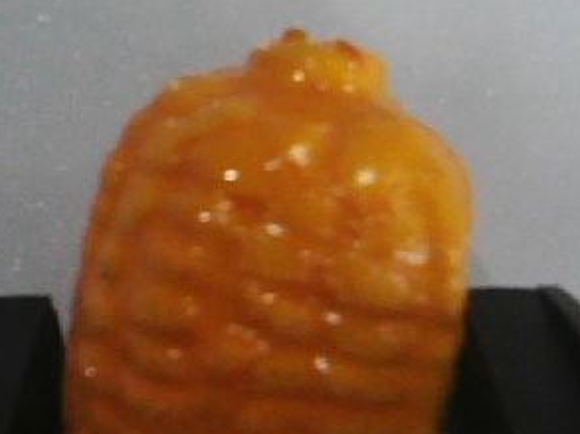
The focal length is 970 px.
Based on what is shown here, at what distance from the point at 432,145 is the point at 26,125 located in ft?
0.215

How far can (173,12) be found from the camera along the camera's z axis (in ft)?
0.462

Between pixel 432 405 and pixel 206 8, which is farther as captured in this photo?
pixel 206 8

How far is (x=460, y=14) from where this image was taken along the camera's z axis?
14.4cm

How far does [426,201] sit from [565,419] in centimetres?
2.4

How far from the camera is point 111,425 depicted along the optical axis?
10.0cm

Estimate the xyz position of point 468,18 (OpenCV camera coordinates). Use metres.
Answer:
(0.026, -0.029, 0.144)

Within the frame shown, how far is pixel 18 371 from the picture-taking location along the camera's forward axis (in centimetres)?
9.7

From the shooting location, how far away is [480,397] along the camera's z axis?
0.104 meters

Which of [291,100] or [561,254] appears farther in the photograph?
[561,254]

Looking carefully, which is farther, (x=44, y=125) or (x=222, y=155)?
(x=44, y=125)

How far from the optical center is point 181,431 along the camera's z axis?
0.098m

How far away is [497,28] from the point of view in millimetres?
144

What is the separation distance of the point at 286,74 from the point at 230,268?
22 millimetres

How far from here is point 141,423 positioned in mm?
99

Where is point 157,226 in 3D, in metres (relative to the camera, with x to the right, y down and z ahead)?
(-0.013, 0.001, 0.099)

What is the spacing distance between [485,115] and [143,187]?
6.4 cm

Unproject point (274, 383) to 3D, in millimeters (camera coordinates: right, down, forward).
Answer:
(-2, 16, 97)

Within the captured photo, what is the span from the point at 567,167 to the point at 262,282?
0.068 meters

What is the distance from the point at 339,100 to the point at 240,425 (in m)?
0.034

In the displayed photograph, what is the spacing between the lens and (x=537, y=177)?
0.484ft
